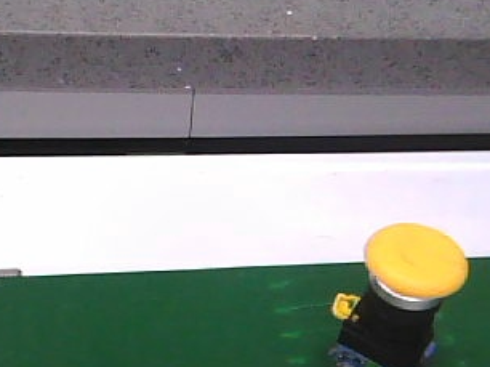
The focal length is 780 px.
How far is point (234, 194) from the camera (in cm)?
53.9
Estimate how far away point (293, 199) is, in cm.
53.9
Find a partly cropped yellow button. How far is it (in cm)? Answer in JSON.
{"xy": [409, 255], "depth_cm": 29.8}
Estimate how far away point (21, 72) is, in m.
0.510
